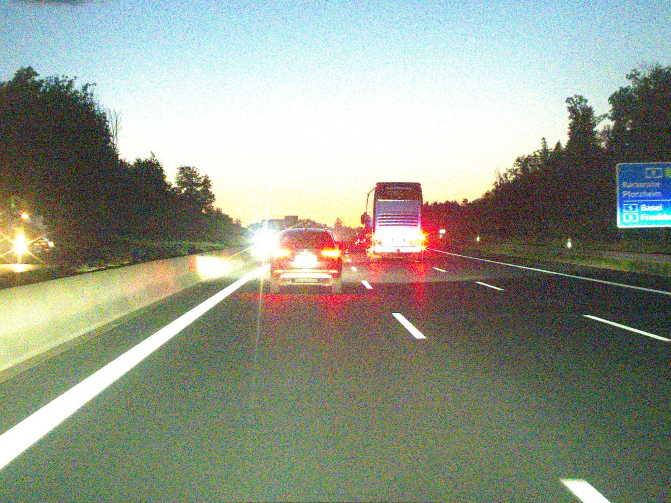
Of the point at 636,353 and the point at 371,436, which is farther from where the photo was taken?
the point at 636,353

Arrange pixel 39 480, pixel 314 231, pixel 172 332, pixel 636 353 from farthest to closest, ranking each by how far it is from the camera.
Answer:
pixel 314 231
pixel 172 332
pixel 636 353
pixel 39 480

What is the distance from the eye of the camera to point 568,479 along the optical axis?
357 inches

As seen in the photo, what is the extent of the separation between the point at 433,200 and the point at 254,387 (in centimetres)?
5752

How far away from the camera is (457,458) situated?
990 centimetres

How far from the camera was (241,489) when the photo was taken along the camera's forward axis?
8.67 m

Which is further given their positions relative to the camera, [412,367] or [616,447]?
[412,367]

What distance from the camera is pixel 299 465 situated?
9.52m

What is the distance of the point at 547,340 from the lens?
20663 millimetres

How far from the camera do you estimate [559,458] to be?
32.8 ft

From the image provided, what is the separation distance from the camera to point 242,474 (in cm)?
915

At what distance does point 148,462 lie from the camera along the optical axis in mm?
9626

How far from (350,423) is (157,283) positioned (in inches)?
726

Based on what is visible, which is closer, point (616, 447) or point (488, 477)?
point (488, 477)

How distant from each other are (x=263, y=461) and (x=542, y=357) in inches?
339

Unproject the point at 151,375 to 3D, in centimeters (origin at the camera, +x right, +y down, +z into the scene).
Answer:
(-195, 131, 1525)

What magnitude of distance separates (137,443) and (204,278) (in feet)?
97.3

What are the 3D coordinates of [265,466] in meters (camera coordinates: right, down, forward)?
(-0.46, 1.41, 9.48)

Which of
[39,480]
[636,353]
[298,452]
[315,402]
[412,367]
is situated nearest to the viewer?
[39,480]

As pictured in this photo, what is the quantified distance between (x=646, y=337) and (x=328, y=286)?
12.4 m

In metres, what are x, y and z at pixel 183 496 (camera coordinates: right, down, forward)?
(-0.90, 1.44, 8.46)

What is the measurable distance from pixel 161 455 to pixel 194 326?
512 inches

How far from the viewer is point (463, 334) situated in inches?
860
